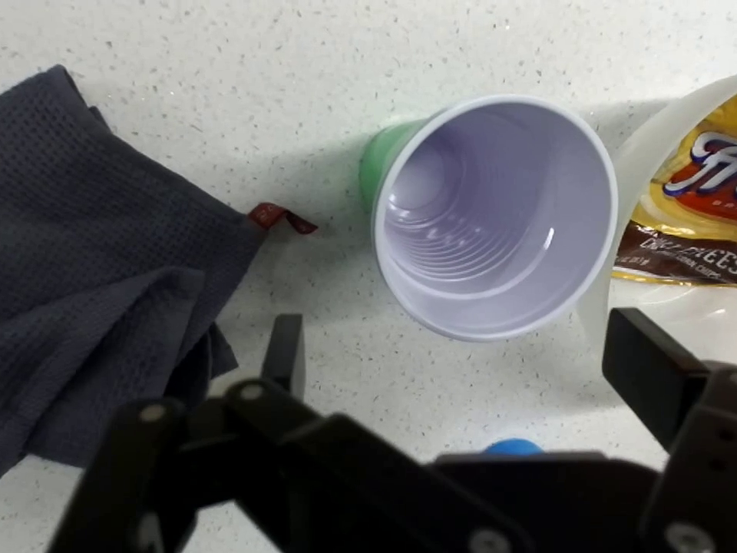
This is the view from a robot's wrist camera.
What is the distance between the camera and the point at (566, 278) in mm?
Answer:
~219 mm.
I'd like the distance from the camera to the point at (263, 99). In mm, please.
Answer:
~291 mm.
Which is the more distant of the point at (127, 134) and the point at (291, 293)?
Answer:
The point at (291, 293).
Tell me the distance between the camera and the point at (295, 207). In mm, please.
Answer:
~313 mm.
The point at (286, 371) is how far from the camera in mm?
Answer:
~127 mm.
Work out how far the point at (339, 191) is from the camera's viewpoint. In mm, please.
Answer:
~314 mm.
